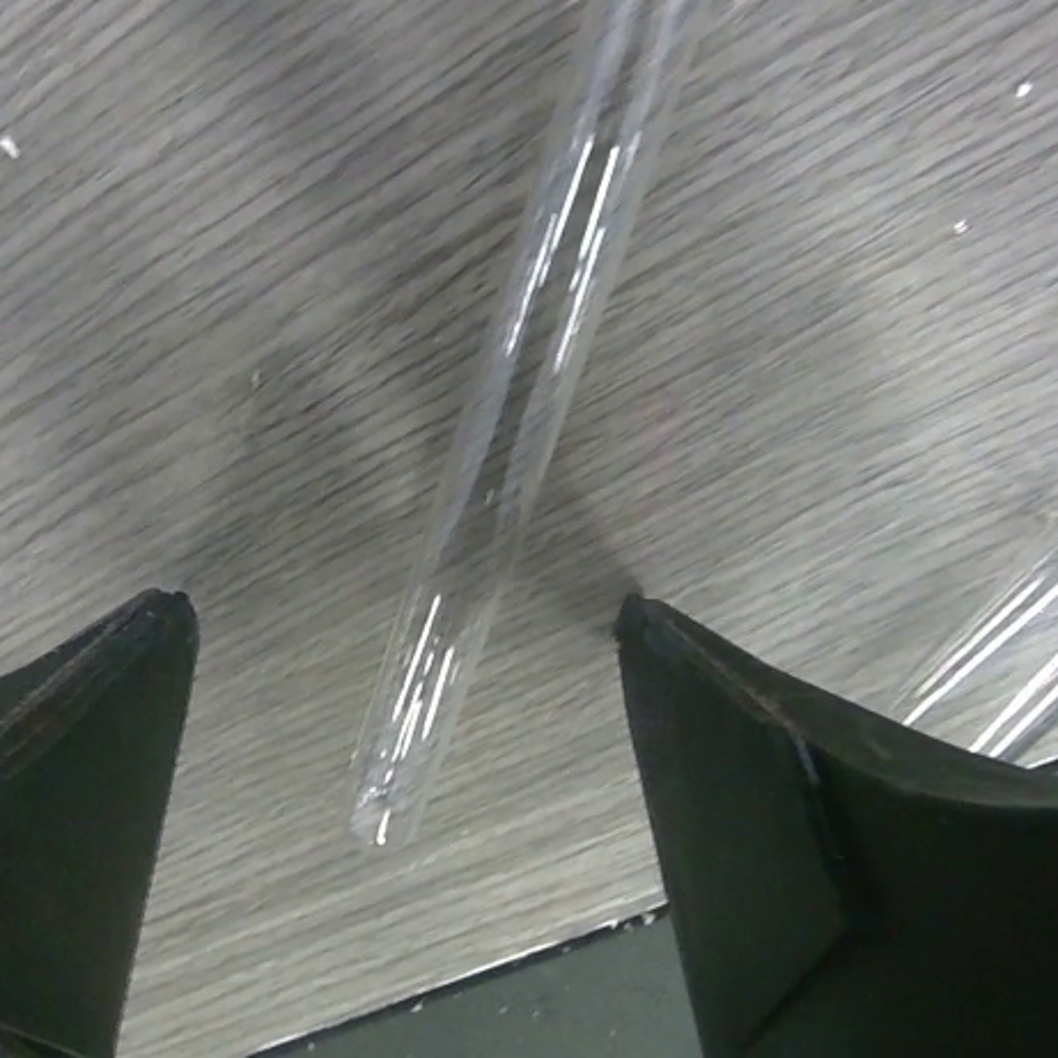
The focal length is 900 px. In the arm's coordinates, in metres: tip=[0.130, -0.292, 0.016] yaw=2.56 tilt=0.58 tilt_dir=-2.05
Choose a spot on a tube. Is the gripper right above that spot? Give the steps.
Tube: pixel (648, 1)
Where the gripper would land: (406, 608)
Gap right in the picture ~ 0.033 m
Gap up in the picture ~ 0.091 m
Picture right, in the arm's axes = (cos(yaw), sin(yaw)) = (cos(2.56), sin(2.56)) = (-0.836, 0.549)
Picture up, in the arm's axes = (-sin(yaw), cos(yaw)) = (-0.549, -0.836)
Move = gap right * picture right + gap up * picture up = 0.033 * (-0.836, 0.549) + 0.091 * (-0.549, -0.836) = (-0.078, -0.058) m
Target = tip + move = (0.130, -0.292) + (-0.078, -0.058) = (0.052, -0.350) m
Distance to move = sqrt((-0.078)**2 + (-0.058)**2) = 0.097 m
Lined up (within 0.02 m)? 0.097 >= 0.02, so no
